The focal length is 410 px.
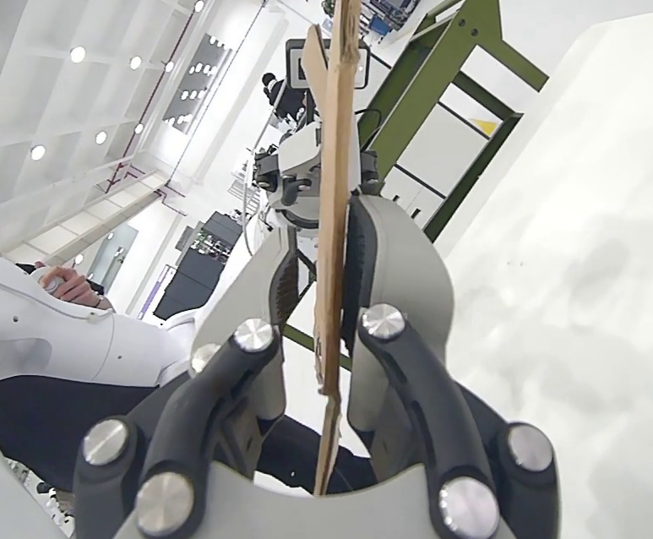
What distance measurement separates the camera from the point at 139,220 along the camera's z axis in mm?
6176

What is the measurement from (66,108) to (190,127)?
1.81 metres

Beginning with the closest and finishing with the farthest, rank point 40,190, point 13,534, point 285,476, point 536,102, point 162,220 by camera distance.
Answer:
1. point 13,534
2. point 536,102
3. point 285,476
4. point 40,190
5. point 162,220

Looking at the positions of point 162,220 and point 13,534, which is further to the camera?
point 162,220

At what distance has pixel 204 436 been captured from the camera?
7.1 centimetres

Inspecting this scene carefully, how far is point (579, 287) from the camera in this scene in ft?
1.28

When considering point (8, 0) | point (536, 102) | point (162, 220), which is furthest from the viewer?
point (162, 220)

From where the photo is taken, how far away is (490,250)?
563 mm

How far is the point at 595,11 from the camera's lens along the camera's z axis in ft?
5.78

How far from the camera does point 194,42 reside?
6.25 meters

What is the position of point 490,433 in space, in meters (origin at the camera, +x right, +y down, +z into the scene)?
(0.029, 0.030, 0.075)

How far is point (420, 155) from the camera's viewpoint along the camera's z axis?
173.4 cm

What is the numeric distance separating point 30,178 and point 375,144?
6.06 meters

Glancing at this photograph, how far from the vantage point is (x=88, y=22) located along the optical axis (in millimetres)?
4633

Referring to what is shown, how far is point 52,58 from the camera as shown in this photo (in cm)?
444.6

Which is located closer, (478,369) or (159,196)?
(478,369)

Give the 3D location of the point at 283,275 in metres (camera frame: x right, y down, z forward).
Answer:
(-0.012, 0.001, 0.107)

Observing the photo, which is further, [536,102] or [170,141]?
[170,141]

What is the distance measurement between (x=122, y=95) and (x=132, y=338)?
6.70 metres

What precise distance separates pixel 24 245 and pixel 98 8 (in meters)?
3.29

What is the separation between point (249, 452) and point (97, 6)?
6269 millimetres

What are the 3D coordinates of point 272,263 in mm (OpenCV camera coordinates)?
(-15, -2, 110)

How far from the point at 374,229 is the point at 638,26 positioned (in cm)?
59.1
